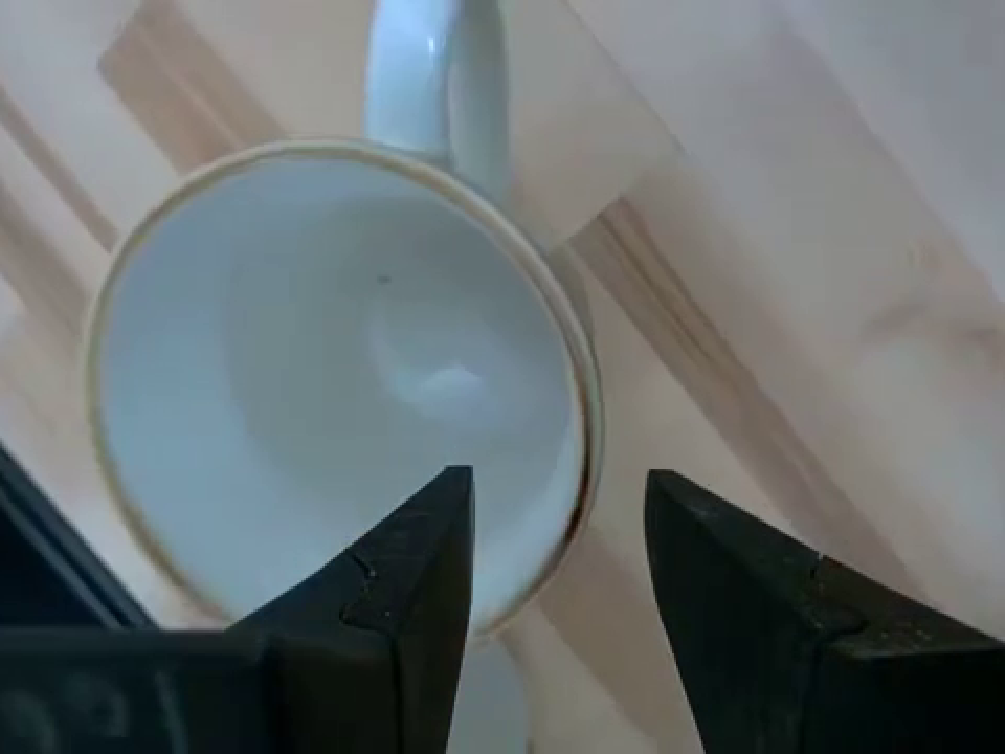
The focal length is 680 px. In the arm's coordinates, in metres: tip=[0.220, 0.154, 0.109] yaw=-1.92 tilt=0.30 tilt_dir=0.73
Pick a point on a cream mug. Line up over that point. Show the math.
Cream mug: at (338, 346)
Going straight down, the gripper lands at: (630, 361)
Error right in the picture: about -0.075 m
Error up in the picture: about 0.011 m
Picture right, in the arm's axes = (cos(yaw), sin(yaw)) = (cos(-1.92), sin(-1.92)) = (-0.342, -0.940)
Picture up, in the arm's axes = (-sin(yaw), cos(yaw)) = (0.940, -0.342)
Move = error right * picture right + error up * picture up = -0.075 * (-0.342, -0.940) + 0.011 * (0.940, -0.342) = (0.036, 0.067) m
Goal = tip + move = (0.220, 0.154) + (0.036, 0.067) = (0.256, 0.221) m
Distance to move = sqrt(0.036^2 + 0.067^2) = 0.076 m
Lined up before moving (within 0.02 m)? 0.076 >= 0.02, so no
